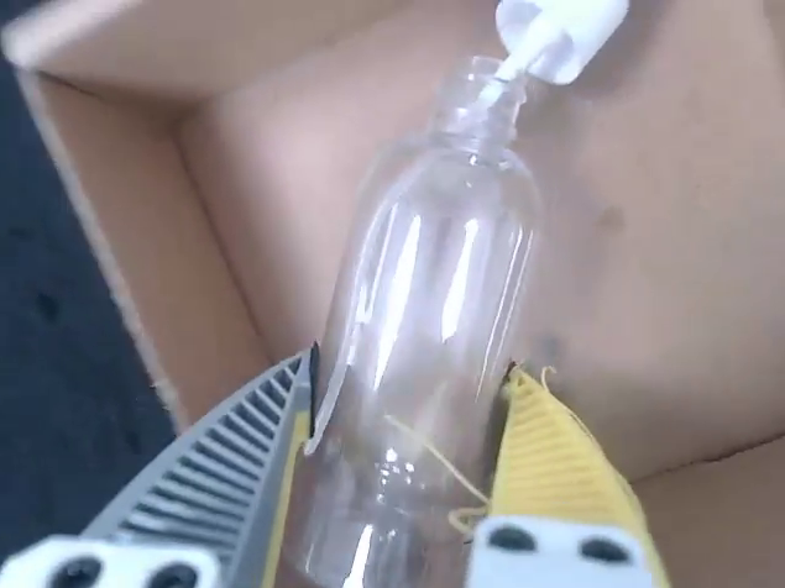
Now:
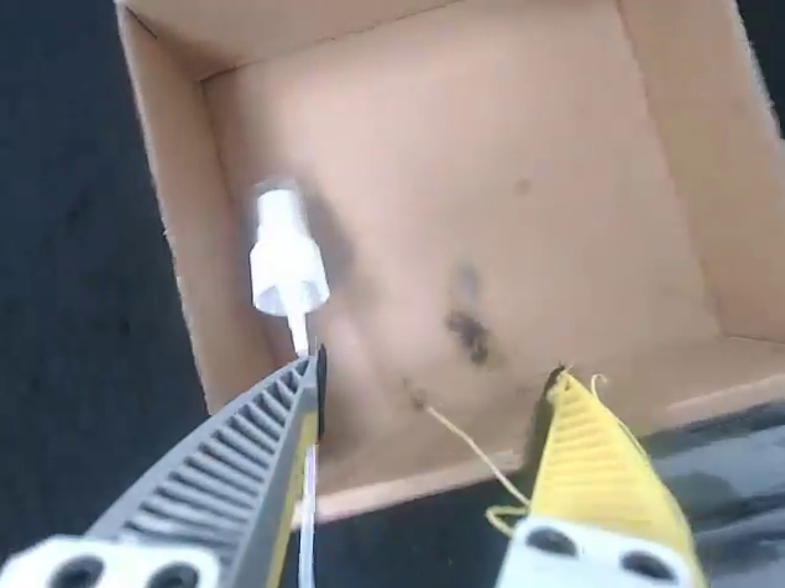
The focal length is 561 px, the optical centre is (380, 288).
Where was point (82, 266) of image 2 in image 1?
[66, 370]
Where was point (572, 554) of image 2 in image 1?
on the gripper
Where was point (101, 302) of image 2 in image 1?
[98, 412]
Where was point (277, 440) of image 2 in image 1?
on the gripper
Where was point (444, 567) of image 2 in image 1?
out of view
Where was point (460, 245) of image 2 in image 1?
[540, 303]
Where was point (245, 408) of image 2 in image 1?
on the gripper
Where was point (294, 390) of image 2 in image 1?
on the gripper
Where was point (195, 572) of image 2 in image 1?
on the gripper
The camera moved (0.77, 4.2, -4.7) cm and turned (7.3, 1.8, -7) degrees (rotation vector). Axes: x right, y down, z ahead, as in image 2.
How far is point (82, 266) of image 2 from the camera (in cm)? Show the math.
Match in image 1: (66, 370)
Lens distortion: small
Corrected for the turn = (66, 370) rotated by (-7.3, -1.8, 7) degrees = (22, 405)
Disparity in y = 405 - 266 = 139 px
Pixels from centre = 405 - 288 = 117 px
Depth = (focal length * move down - pixels from centre * move ahead) / disparity = (561 * 4.2 - 117 * (-4.7)) / 139 = (2356.2 - (-549.9)) / 139 = 2906.1 / 139 = 20.9 cm
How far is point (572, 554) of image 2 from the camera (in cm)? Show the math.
Match in image 1: it moves with the camera, so can't triangulate
Estimated depth ~ 7.6 cm
